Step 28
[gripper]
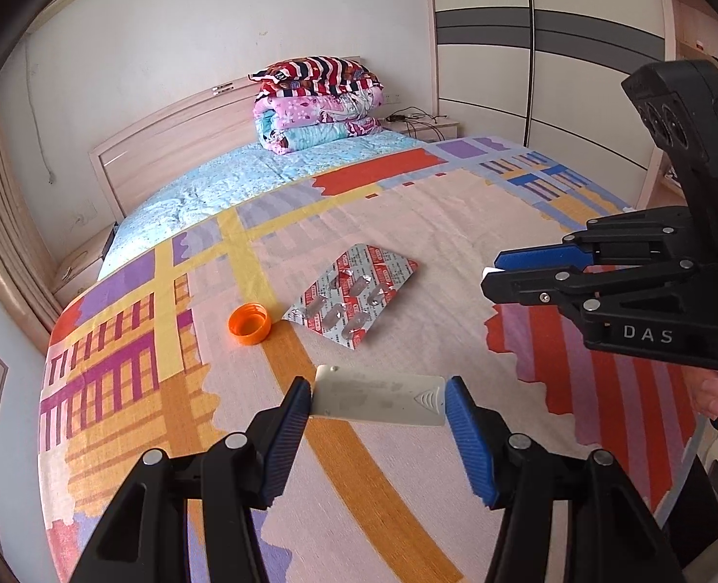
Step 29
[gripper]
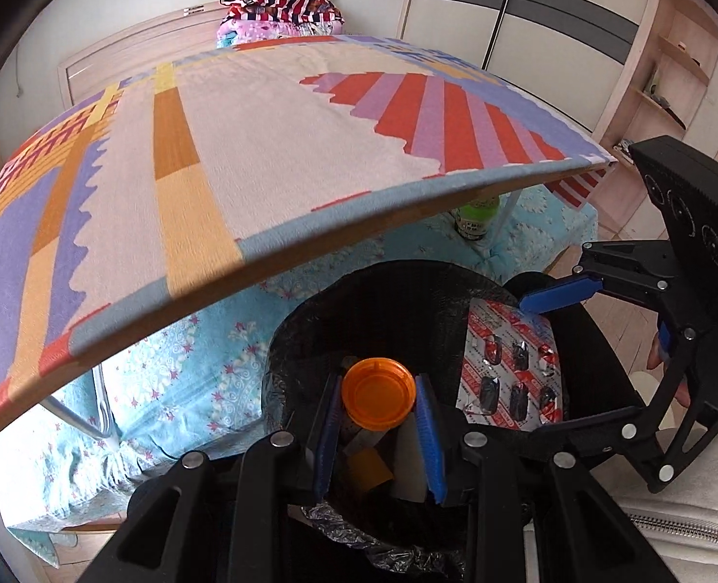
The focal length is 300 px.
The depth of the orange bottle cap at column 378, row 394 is 11.4 cm.
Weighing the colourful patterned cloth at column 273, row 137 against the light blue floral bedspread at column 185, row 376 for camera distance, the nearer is the colourful patterned cloth.
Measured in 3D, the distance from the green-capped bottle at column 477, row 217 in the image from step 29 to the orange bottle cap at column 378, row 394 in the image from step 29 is 43.7 cm.
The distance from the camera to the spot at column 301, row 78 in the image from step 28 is 116.7 cm.
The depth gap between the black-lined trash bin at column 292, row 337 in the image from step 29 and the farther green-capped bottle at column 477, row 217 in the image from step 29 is 27.9 cm.
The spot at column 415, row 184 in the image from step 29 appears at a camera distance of 12.2 cm.
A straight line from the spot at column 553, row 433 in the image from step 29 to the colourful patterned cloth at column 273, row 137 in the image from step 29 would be 20.0 cm long.
